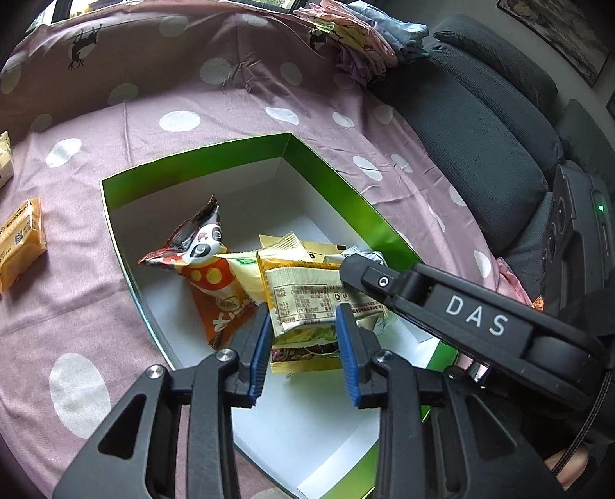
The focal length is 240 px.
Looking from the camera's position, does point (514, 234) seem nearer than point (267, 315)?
No

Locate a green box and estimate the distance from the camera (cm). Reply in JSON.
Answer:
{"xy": [328, 179], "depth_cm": 23.5}

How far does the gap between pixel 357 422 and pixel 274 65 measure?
64.7 cm

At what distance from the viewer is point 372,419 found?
0.553ft

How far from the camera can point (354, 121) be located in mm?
535

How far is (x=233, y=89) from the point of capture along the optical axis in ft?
1.283

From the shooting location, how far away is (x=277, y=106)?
0.419m

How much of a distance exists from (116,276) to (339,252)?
0.709 feet

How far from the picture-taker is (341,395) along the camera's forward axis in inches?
6.89

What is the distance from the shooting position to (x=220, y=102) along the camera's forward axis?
358 millimetres

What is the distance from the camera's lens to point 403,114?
1.948ft

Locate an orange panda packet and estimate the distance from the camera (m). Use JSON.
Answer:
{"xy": [207, 261], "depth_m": 0.145}

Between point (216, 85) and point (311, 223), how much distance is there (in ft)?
1.212

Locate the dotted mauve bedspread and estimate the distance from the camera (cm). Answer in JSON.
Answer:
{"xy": [191, 93], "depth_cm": 34.6}

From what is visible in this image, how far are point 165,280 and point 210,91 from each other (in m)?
0.396

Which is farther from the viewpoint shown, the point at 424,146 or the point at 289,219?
the point at 424,146

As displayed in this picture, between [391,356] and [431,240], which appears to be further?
[431,240]

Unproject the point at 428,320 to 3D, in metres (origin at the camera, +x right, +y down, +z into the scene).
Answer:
(0.036, 0.021, 0.062)

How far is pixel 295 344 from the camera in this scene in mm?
131

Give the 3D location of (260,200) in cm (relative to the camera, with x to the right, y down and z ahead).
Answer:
(-5.3, -5.6, 26.4)
